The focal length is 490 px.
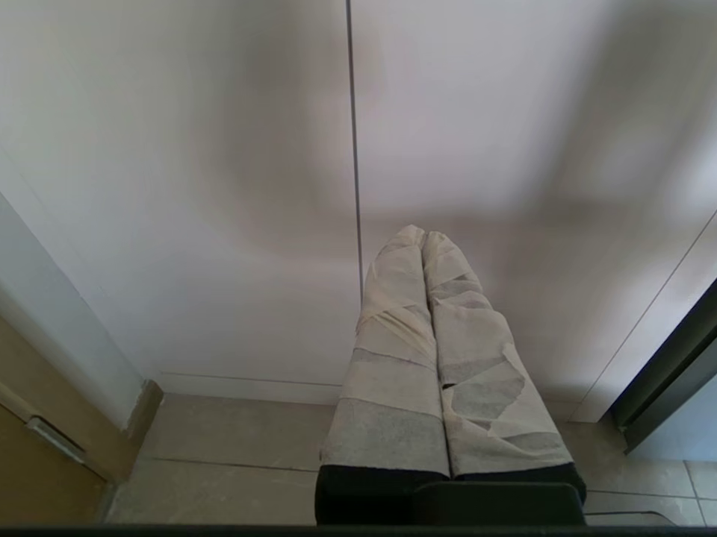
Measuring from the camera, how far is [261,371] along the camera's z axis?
1015mm

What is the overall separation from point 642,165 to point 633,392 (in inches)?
24.37

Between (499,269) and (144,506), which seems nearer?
(499,269)

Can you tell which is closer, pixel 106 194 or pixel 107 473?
pixel 106 194

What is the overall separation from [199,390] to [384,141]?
0.81m

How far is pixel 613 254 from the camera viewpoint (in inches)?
25.72

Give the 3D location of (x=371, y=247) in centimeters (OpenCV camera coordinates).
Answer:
(1.9, -2.8, 68.8)

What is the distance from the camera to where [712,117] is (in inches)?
19.15

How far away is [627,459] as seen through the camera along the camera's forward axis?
1.04 m

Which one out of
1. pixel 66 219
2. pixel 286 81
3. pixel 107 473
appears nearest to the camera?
pixel 286 81

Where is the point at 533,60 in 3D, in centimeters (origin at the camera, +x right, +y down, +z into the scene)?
(16.8, -20.0, 45.9)

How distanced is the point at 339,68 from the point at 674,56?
319mm

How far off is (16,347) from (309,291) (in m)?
0.41

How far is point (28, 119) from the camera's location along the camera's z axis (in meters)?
0.56

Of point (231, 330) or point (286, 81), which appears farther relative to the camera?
point (231, 330)

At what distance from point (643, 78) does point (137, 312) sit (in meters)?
0.82

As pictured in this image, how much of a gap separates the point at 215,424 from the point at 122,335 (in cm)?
33.7

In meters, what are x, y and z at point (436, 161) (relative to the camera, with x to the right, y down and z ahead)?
(0.091, -0.124, 0.562)

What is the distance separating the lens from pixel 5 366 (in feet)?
2.20

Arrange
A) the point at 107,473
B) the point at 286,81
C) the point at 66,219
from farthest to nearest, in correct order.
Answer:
the point at 107,473 > the point at 66,219 > the point at 286,81

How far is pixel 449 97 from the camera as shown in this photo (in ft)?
1.63

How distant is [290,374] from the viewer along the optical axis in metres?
1.02

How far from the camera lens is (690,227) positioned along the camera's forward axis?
60.3 centimetres
